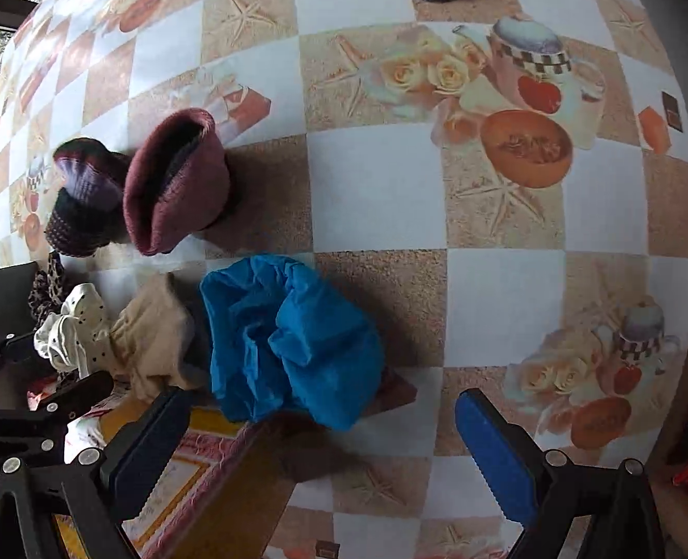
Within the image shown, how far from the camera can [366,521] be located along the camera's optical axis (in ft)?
0.619

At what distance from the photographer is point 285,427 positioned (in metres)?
0.186

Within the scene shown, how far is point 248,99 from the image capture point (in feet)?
0.506

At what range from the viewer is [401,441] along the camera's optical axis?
0.568 feet

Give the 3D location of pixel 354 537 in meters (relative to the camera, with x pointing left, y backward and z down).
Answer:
(-0.013, -0.192, 0.203)

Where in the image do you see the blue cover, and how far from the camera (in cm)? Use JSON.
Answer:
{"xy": [286, 341], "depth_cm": 12.2}

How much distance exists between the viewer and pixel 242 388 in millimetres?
139

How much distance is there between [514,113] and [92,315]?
11.14 inches

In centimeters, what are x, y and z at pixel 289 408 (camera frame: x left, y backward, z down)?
(2.6, -14.3, 6.2)

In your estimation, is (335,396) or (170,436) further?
(335,396)

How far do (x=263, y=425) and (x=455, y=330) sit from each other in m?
0.115

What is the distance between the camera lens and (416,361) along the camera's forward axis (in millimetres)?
163

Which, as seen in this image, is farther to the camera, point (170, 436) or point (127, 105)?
point (127, 105)

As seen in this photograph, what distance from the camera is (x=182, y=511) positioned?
0.287ft

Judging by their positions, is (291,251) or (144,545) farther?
(291,251)

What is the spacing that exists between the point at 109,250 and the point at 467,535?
1.155 ft

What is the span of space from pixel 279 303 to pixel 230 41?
164 millimetres

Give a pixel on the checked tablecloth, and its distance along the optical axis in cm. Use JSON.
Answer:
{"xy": [498, 280], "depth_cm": 14.7}

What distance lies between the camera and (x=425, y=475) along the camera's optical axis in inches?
6.85
